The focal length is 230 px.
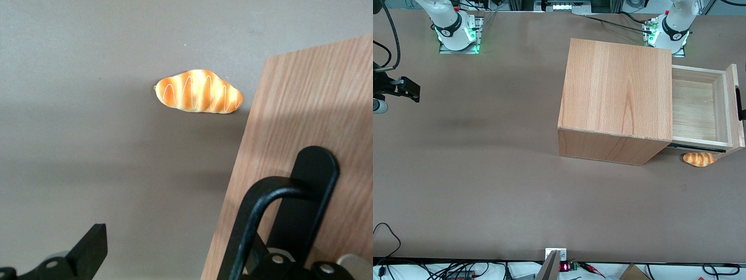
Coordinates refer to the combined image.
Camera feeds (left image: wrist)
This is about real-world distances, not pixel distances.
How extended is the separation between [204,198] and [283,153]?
270mm

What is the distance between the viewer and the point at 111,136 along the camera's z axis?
1.150 ft

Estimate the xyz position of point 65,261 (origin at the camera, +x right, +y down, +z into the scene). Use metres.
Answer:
(-0.056, 0.054, 0.102)

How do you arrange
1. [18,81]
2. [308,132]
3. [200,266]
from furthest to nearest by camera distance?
[200,266], [18,81], [308,132]

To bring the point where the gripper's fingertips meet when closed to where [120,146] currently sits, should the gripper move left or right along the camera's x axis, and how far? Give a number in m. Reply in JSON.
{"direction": "left", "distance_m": 0.095}

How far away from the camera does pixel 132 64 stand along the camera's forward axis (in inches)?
13.02

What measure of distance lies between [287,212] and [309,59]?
3.95 inches

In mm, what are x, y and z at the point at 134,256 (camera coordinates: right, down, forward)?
(-98, 208, 412)

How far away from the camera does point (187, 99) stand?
324 millimetres

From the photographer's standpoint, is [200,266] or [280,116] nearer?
[280,116]

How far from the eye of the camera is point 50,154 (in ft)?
1.118

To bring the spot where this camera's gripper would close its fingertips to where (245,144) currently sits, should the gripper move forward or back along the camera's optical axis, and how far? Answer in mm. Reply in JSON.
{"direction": "forward", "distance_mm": 37}

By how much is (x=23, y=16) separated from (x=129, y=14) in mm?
135

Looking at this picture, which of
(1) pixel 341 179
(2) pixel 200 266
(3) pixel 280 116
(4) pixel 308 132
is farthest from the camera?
(2) pixel 200 266

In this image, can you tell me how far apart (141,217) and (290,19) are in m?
0.409

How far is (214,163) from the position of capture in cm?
39.4

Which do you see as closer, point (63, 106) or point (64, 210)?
point (63, 106)

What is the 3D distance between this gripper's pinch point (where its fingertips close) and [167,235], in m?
0.276

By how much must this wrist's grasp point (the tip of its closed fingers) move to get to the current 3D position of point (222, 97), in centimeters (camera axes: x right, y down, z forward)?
(6.3, -12.0, 17.2)

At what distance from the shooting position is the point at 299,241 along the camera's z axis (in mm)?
128

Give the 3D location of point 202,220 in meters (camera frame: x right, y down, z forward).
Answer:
(0.027, 0.143, 0.418)

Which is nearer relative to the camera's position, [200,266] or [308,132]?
[308,132]

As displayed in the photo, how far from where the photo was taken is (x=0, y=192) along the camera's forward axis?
1.121 ft

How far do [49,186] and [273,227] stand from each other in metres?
0.343

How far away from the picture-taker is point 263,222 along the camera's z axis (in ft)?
0.537

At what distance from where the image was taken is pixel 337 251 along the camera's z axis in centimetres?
11.4
